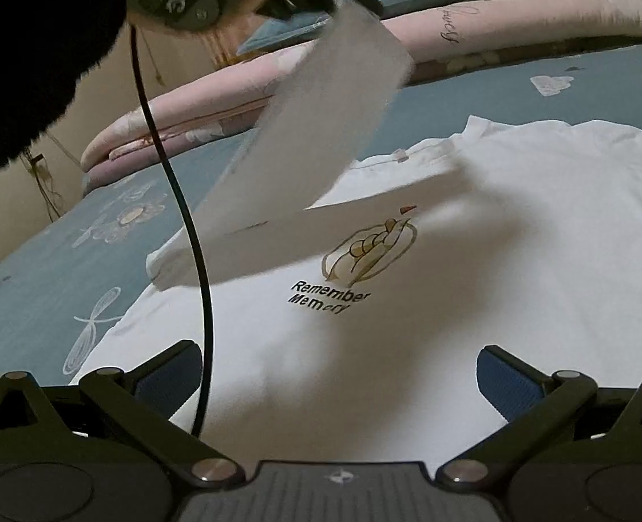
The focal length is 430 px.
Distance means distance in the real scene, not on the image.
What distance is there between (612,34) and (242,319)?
0.90m

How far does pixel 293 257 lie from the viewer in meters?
0.36

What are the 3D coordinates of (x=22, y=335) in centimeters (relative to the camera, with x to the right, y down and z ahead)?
(-40.1, 10.1, 46.4)

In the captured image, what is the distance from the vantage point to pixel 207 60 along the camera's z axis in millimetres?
2674

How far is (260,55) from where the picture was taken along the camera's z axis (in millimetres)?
1045

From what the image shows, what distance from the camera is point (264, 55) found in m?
1.02

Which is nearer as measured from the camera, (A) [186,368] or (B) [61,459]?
(B) [61,459]

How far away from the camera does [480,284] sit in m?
0.24

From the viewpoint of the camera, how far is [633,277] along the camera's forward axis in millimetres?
185

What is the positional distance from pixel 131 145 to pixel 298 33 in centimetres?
67.0

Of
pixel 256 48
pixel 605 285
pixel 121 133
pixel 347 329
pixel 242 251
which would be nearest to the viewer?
pixel 605 285

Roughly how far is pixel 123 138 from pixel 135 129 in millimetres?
73

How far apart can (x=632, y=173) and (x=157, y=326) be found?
40.5 cm

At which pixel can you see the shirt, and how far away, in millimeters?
[413,313], 241 millimeters

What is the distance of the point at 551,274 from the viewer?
0.713ft

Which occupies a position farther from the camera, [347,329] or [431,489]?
[347,329]

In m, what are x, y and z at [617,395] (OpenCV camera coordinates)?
(0.067, 0.031, 0.076)

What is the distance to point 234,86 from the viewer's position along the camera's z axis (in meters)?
1.03
